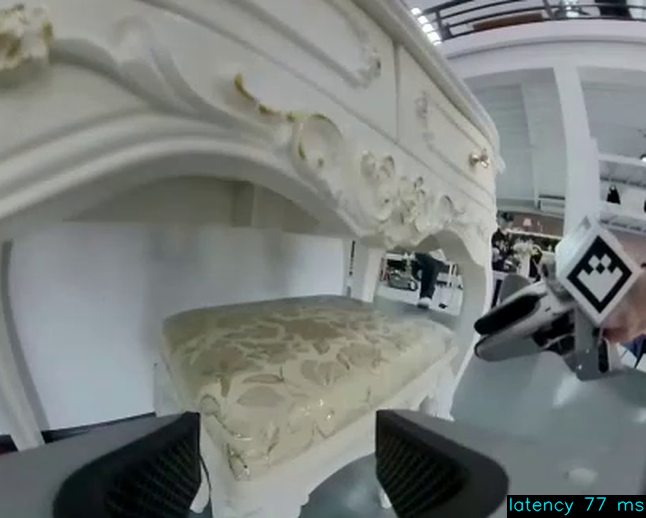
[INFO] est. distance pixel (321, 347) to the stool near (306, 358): 2.4cm.
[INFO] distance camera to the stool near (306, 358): 18.3cm.
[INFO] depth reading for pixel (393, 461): 6.7cm.
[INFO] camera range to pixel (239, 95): 9.2cm.
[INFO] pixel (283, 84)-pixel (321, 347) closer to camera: Pixel (283, 84).
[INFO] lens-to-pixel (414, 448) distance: 5.9cm.
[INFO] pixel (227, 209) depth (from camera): 49.3cm.
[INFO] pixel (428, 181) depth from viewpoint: 25.0cm.
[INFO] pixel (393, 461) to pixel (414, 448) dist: 1.5cm.
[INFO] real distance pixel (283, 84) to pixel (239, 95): 3.2cm.
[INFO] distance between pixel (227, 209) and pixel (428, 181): 39.8cm.
